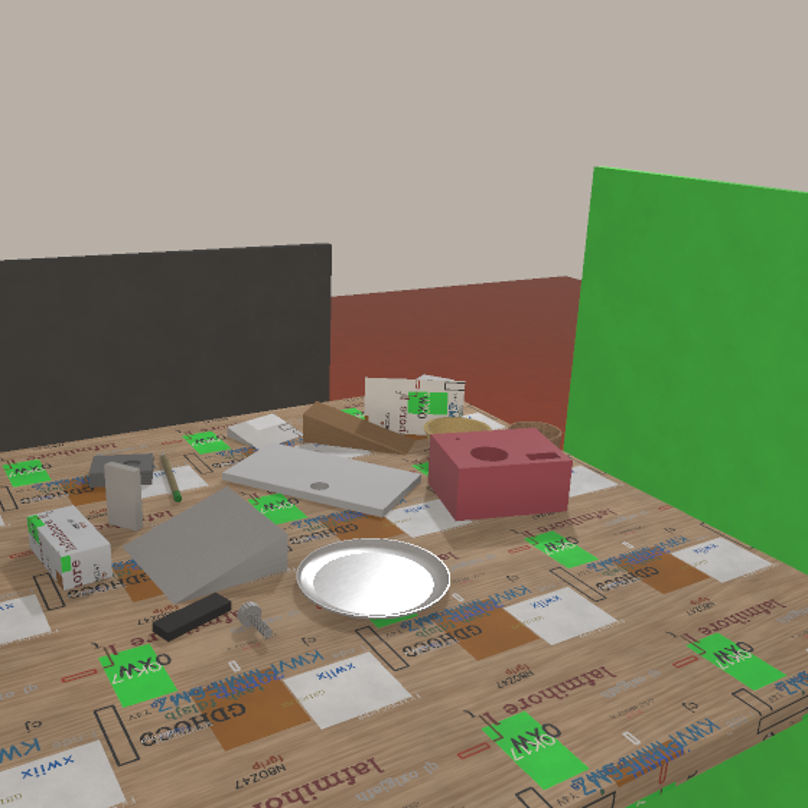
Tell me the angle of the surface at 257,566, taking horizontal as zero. 90°
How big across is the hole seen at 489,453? 4.1 centimetres
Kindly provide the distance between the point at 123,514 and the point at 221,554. 13.7 centimetres
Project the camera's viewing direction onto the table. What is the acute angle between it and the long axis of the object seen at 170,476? 22°
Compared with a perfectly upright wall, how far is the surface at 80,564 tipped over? 0°
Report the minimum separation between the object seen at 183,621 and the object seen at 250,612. 2.1 centimetres
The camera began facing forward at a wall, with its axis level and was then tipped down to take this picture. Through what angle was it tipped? 19°
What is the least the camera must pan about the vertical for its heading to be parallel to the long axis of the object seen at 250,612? 36°
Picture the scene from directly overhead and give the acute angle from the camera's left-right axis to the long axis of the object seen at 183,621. 50°
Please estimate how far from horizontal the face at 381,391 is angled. 90°
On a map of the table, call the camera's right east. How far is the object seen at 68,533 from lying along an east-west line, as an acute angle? 52°
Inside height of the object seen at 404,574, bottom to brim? 0.8 centimetres
